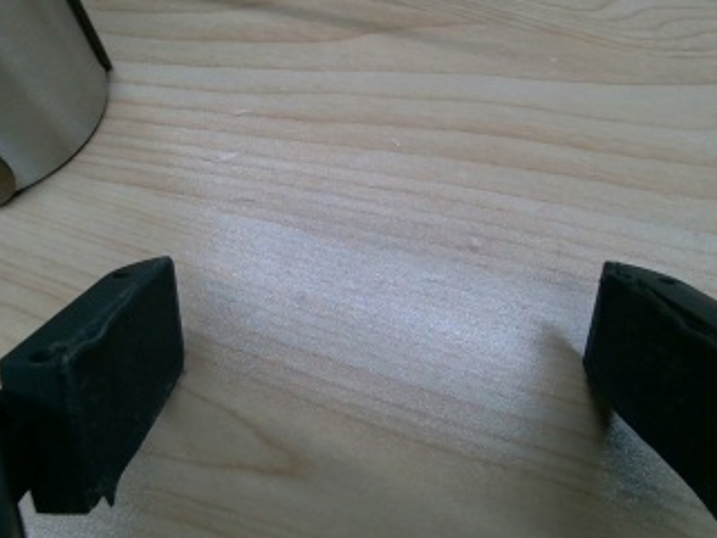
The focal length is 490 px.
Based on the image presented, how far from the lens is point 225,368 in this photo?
0.099 m

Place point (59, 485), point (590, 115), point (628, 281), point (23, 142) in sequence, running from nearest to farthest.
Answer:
point (59, 485)
point (628, 281)
point (23, 142)
point (590, 115)

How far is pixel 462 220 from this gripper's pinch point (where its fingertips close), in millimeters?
27

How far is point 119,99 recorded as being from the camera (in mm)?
131

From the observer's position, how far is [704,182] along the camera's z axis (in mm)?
123

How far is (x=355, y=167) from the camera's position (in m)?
0.123

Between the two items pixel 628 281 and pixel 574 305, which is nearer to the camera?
pixel 628 281

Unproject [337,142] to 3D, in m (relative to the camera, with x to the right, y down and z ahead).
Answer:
(-0.006, -0.033, 0.126)

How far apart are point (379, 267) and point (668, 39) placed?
11.7cm

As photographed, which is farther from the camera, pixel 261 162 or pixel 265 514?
pixel 261 162

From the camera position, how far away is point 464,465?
9.2 cm

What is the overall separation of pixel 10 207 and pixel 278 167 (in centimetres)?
6.6

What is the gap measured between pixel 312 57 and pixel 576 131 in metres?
0.076

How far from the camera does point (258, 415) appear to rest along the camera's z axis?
0.310ft

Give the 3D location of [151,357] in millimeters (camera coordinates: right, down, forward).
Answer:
(-33, 14, 76)

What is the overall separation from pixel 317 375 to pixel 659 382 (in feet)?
0.193

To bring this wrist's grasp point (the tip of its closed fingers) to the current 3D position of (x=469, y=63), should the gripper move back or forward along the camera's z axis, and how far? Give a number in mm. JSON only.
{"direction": "forward", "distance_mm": 28}

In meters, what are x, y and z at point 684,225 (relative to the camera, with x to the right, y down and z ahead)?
(0.077, -0.010, 0.117)

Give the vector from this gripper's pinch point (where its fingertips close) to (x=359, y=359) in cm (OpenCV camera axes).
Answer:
(-0.5, 1.2, -1.2)

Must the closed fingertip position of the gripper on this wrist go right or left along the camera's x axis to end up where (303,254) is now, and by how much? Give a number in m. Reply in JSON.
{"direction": "left", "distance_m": 0.018}

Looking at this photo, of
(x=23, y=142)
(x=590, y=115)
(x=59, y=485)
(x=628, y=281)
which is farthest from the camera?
(x=590, y=115)

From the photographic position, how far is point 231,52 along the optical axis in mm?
140

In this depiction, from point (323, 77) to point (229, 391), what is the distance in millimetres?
89

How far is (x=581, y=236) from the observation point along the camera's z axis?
11.5 cm

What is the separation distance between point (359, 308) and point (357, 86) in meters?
0.066

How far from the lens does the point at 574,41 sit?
0.146m

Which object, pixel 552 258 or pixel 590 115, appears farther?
pixel 590 115
